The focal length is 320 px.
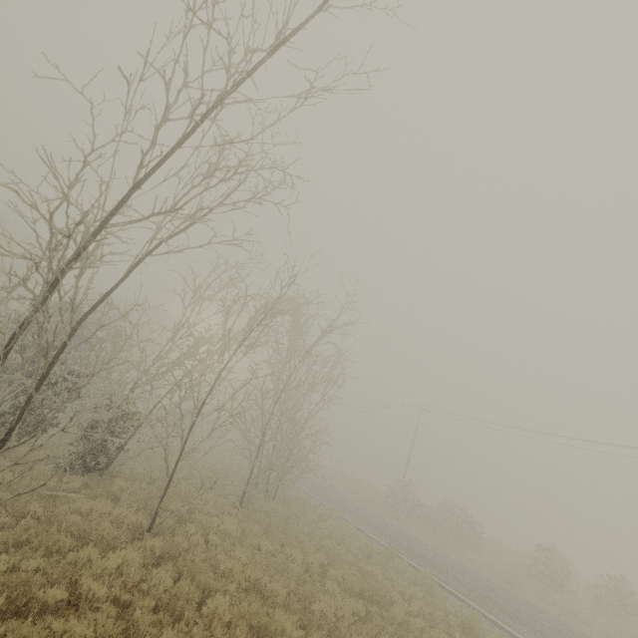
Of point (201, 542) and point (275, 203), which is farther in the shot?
point (201, 542)

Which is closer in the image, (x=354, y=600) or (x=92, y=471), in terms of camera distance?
(x=354, y=600)

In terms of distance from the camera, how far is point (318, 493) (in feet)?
88.8

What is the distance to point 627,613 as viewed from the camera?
20.6m

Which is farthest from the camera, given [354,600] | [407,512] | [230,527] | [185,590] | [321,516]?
[407,512]

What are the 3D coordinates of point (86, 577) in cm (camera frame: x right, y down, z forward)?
(-453, 503, 621)

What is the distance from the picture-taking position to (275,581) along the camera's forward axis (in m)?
8.97

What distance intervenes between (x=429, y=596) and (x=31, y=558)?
1272 centimetres

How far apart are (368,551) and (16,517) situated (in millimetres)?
13418

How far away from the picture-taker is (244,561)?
31.1ft

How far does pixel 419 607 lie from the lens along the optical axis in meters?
10.5

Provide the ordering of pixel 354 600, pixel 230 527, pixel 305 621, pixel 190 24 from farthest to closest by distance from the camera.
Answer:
pixel 230 527, pixel 354 600, pixel 305 621, pixel 190 24

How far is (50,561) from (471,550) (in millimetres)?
30931

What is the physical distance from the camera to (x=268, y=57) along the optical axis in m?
5.56

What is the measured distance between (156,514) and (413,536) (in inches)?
821

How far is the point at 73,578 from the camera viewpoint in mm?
6043

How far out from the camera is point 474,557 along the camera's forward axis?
23031 mm

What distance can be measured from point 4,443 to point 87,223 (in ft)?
14.8

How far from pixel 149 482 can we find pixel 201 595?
2.99 m

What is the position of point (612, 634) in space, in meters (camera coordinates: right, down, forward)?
(14.84, 15.95, 16.12)

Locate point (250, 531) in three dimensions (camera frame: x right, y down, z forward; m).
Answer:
(-2.54, 7.92, 11.88)
